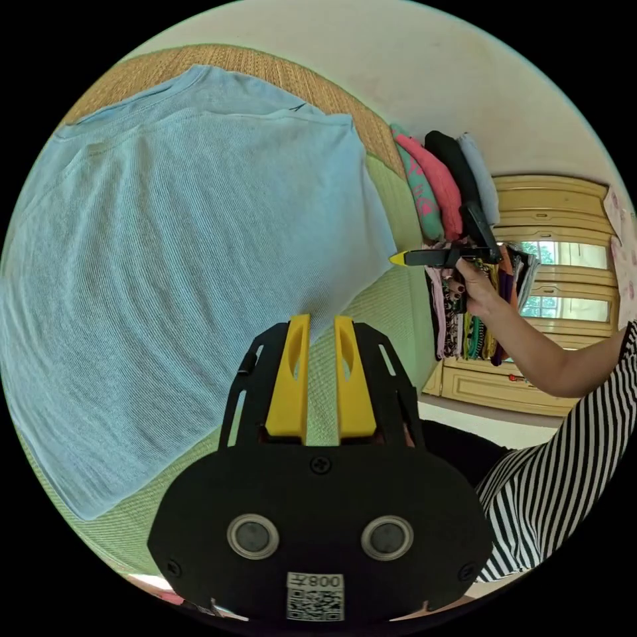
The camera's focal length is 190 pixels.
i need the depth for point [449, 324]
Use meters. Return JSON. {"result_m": 0.69}
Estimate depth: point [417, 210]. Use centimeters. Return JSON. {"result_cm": 58}
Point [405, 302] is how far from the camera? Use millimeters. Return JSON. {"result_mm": 523}
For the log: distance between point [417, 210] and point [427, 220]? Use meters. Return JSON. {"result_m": 0.06}
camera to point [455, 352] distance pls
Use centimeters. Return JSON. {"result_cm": 70}
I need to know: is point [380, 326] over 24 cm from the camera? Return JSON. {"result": true}
